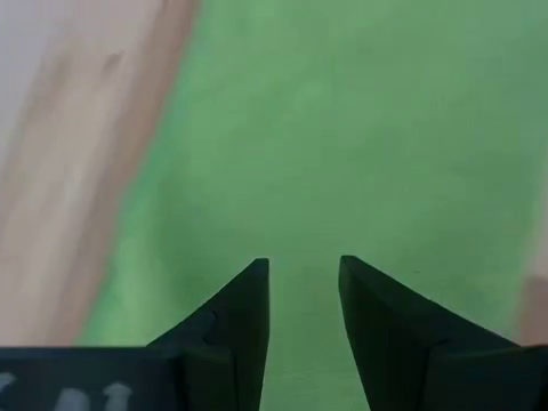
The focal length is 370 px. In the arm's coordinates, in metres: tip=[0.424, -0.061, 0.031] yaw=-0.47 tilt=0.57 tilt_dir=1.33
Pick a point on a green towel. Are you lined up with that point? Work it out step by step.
Green towel: at (360, 133)
Spot straight below the gripper: (307, 276)
Gap right in the image: about 0.024 m
Gap up in the image: about 0.059 m
Image right, in the arm's axes = (cos(yaw), sin(yaw)) = (cos(-0.47), sin(-0.47)) = (0.892, -0.453)
Image up, in the arm's axes = (-sin(yaw), cos(yaw)) = (0.453, 0.892)
Move = gap right * image right + gap up * image up = 0.024 * (0.892, -0.453) + 0.059 * (0.453, 0.892) = (0.048, 0.042) m
Target = tip + move = (0.424, -0.061) + (0.048, 0.042) = (0.472, -0.019) m
Distance to move = sqrt(0.048^2 + 0.042^2) = 0.064 m
Lined up (within 0.02 m)? 0.064 >= 0.02, so no
